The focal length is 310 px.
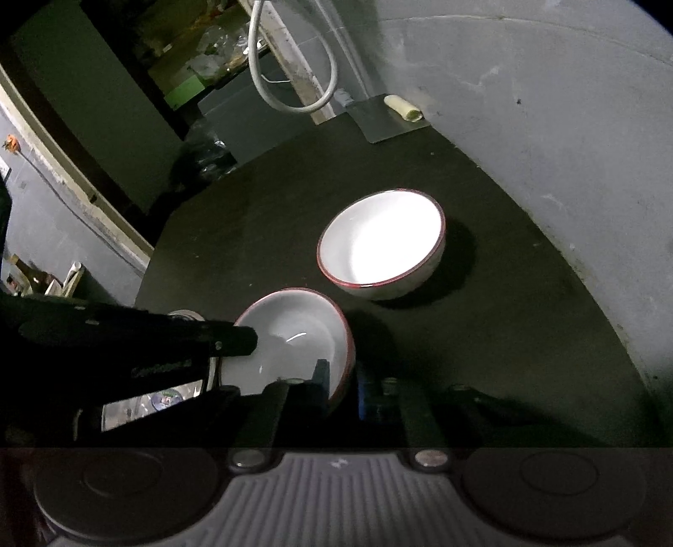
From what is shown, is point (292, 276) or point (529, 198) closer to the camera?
point (529, 198)

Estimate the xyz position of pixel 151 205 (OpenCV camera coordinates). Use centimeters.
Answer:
(-113.3, -50.1, 155.7)

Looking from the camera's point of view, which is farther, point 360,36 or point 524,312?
point 360,36

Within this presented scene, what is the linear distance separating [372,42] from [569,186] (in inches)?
15.07

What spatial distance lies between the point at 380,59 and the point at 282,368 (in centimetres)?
44.6

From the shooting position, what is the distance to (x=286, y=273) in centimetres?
28.2

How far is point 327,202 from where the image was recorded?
1.068ft

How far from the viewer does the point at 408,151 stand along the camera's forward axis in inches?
12.71

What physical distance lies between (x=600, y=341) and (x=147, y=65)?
2255mm

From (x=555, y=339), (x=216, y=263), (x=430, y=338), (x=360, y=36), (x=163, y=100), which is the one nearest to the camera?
(x=555, y=339)

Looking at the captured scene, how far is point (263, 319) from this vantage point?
190mm

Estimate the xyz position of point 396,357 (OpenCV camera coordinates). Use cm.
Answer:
(3.3, 4.2, 18.9)

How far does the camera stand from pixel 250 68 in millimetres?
480

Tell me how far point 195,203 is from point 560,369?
59.4 cm

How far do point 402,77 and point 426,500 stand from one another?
0.437m

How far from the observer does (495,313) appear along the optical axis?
6.93 inches

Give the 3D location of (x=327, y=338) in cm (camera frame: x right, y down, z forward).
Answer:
(-0.8, 2.8, 17.9)

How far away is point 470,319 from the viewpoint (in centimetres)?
18.2

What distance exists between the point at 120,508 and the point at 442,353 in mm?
175

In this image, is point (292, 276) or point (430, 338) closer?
point (430, 338)

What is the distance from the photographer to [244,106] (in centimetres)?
94.5

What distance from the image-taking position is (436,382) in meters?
0.168

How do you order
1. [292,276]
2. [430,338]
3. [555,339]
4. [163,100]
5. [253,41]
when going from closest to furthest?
1. [555,339]
2. [430,338]
3. [292,276]
4. [253,41]
5. [163,100]
